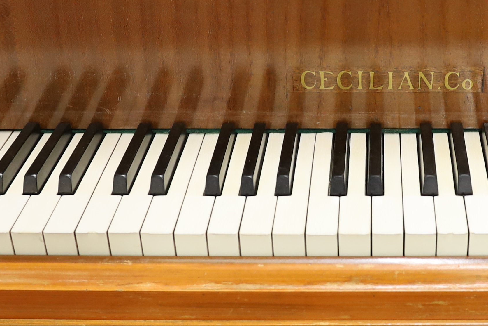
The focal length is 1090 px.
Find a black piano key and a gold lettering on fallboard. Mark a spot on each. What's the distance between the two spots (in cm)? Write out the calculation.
Black piano key: at (288, 160), depth ≈ 82.5 cm
Gold lettering on fallboard: at (390, 79), depth ≈ 85.7 cm
Offset across the image ≈ 9.9 cm
Depth offset = 85.7 - 82.5 = 3.2 cm
Distance = √(offset across the image² + depth offset²) = √(9.9² + 3.2²) = 10.4 cm
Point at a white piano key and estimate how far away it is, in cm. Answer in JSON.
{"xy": [480, 204], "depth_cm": 80.1}
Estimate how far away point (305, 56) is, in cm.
84.6
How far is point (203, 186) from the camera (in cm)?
81.1
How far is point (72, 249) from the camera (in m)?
0.778
